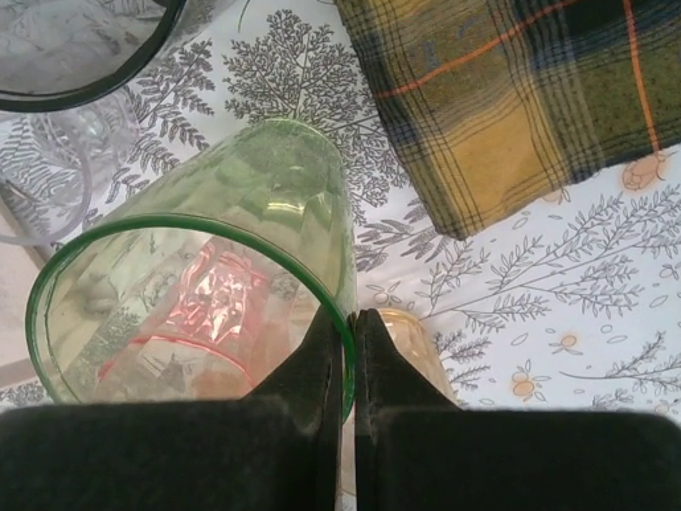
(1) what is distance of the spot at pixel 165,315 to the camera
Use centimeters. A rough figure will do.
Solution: 17
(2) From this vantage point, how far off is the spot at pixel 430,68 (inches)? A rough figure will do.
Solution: 8
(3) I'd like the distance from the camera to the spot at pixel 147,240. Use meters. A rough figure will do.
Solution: 0.16
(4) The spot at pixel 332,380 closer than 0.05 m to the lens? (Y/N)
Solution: N.
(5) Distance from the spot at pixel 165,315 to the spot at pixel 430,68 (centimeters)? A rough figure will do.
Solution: 14
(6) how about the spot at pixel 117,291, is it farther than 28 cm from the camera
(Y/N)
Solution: N.
